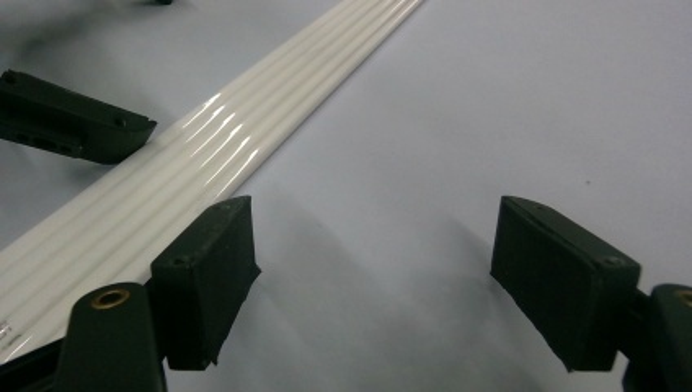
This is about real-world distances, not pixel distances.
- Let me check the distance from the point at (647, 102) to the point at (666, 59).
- roughly 0.027m
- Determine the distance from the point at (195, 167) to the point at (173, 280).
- roughly 0.072m
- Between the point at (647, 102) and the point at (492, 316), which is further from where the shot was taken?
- the point at (647, 102)
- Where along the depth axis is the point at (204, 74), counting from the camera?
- roughly 0.152m
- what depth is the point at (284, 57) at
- roughly 0.150m
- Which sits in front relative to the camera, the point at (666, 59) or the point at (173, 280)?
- the point at (173, 280)
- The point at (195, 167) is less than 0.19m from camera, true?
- yes
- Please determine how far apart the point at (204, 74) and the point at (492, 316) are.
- roughly 0.143m
